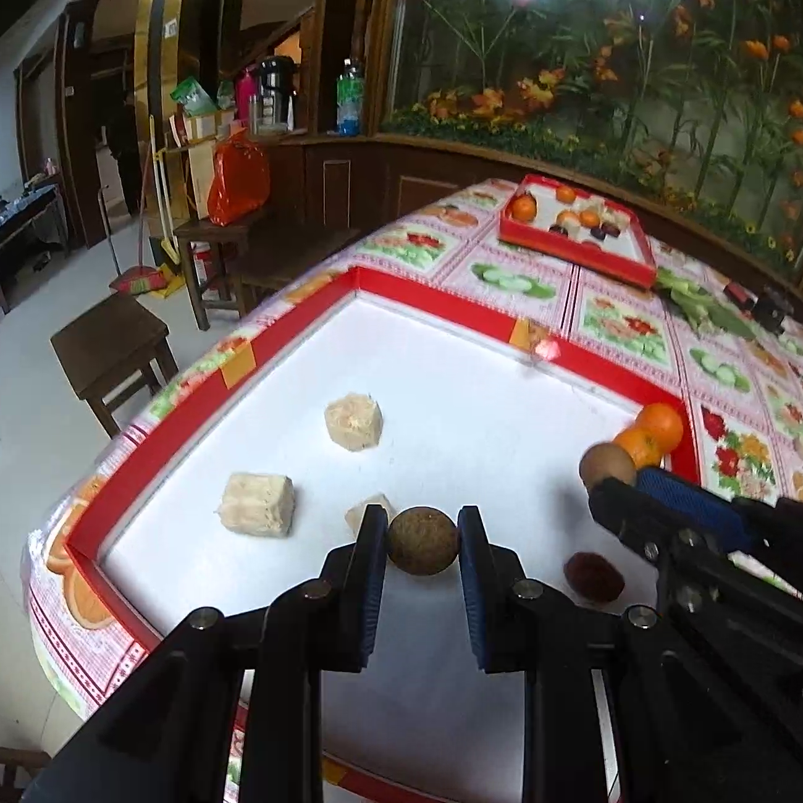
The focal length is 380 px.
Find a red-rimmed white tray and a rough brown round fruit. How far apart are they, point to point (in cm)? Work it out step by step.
Red-rimmed white tray: at (303, 322), depth ≈ 22.0 cm
Rough brown round fruit: at (424, 541), depth ≈ 10.4 cm
Offset in the image plane ≈ 11.8 cm
Depth offset = 22.0 − 10.4 = 11.6 cm
Distance = √(offset in the image plane² + depth offset²) = √(11.8² + 11.6²) = 16.5 cm
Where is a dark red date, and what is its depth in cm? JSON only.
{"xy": [593, 575], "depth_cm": 13.5}
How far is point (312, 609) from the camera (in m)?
0.068
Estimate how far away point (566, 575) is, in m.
0.143
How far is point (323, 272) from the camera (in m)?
0.290
